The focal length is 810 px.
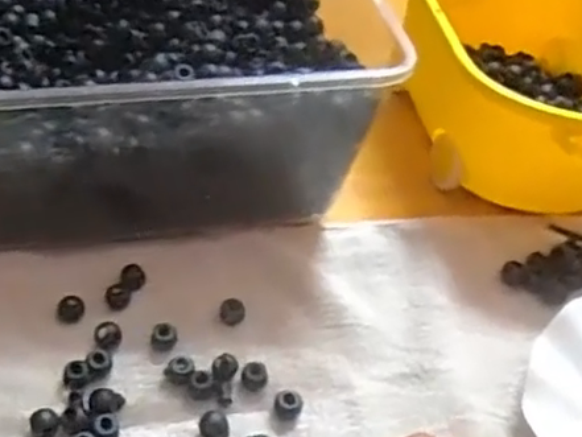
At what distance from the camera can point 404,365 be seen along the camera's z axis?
0.479 m

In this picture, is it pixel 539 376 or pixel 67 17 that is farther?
pixel 67 17

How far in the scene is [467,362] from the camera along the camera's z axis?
48.1cm

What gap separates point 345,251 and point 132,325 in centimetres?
14.9

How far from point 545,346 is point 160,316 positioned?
0.220 metres

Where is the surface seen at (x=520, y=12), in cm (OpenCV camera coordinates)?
(18.6, -16.8, 67.8)

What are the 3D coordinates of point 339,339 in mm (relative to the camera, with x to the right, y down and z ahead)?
(28, 72, 489)

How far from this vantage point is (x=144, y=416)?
43.4 centimetres

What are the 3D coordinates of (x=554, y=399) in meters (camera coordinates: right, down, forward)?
(0.142, 0.098, 0.458)

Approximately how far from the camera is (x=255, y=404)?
449 mm

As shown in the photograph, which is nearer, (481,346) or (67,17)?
(481,346)

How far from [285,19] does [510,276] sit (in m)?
0.226

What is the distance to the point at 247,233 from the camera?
53.2 cm

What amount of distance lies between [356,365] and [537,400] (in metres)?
0.098

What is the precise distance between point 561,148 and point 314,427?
0.722 ft

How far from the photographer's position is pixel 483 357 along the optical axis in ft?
1.595

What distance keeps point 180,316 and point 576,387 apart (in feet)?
0.744

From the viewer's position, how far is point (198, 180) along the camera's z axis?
50.8 cm

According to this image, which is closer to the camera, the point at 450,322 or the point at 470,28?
the point at 450,322

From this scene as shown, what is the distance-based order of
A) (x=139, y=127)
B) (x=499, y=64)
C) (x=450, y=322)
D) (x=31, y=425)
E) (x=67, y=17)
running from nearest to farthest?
(x=31, y=425), (x=139, y=127), (x=450, y=322), (x=67, y=17), (x=499, y=64)

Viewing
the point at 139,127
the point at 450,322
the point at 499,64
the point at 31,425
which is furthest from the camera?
the point at 499,64

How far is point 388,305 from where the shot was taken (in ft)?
1.670

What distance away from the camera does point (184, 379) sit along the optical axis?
447 mm
